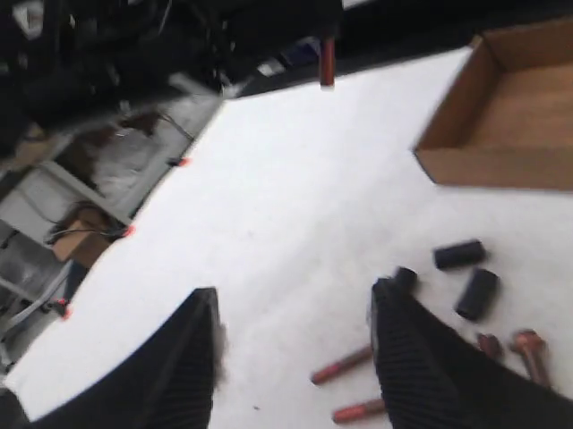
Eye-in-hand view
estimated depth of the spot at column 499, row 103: 0.43 m
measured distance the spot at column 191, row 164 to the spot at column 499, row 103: 0.53 m
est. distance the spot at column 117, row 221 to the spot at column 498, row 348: 2.52 m
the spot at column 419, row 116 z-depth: 0.49 m
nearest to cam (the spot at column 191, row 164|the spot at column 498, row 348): the spot at column 498, row 348
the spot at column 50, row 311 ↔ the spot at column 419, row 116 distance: 2.79 m
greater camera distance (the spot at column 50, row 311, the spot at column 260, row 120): the spot at column 50, row 311
